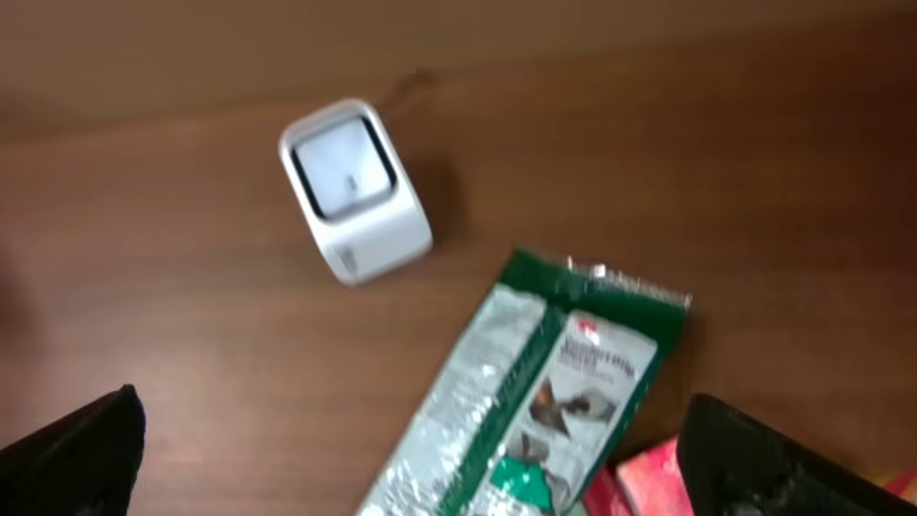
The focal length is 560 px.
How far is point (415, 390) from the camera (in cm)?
42.4
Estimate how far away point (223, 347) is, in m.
0.478
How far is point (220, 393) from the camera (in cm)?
45.6
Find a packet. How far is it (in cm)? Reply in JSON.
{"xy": [563, 347], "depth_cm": 38.7}
